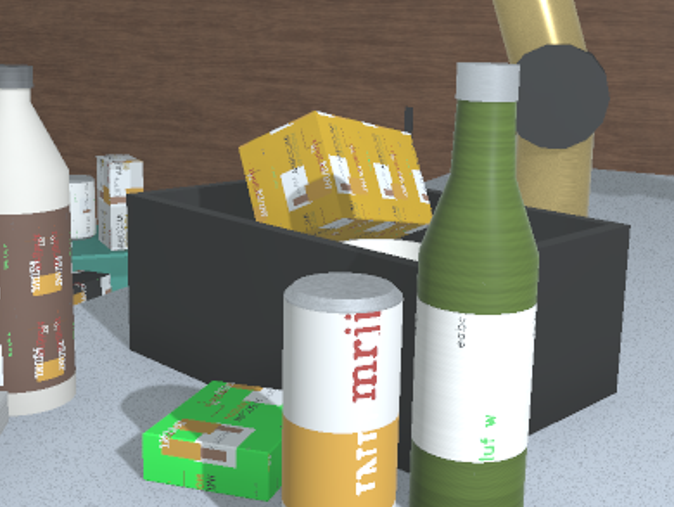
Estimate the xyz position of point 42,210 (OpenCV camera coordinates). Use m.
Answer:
(-0.180, -0.027, 0.607)

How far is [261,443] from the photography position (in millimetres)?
525

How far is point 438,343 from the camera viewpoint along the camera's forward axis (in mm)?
473

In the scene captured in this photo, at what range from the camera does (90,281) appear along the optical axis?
5.934 feet

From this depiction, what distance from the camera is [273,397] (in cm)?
58.9

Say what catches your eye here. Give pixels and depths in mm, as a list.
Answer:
- box (220, 442): 526 mm
- bottle (14, 251): 604 mm

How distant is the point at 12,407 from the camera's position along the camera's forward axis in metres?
0.63

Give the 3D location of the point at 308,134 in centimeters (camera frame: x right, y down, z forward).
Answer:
(-1.8, -7.9, 64.3)

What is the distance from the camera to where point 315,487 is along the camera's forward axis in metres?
0.43

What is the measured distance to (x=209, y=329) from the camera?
673 mm

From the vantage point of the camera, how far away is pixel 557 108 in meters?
0.97
